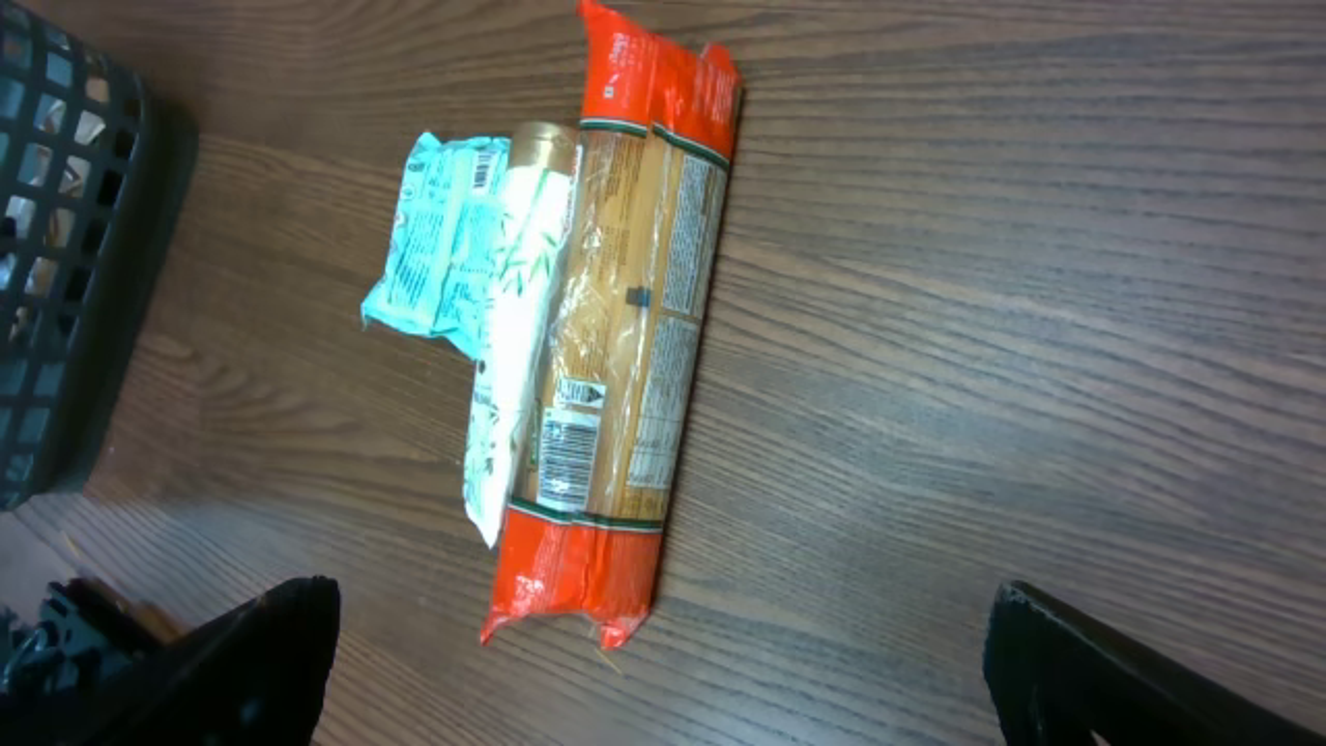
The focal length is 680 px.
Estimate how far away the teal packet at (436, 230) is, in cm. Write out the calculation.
True size ≈ 11.9 cm
Edges: (418, 335), (453, 141)
Size in the image = √((453 − 418)² + (335 − 141)²) = 197 px
Depth = focal length × true size / size in the image = 680 × 11.9 / 197 = 41.1 cm
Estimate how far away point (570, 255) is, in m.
0.318
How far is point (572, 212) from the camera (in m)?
0.321
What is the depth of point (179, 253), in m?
0.531
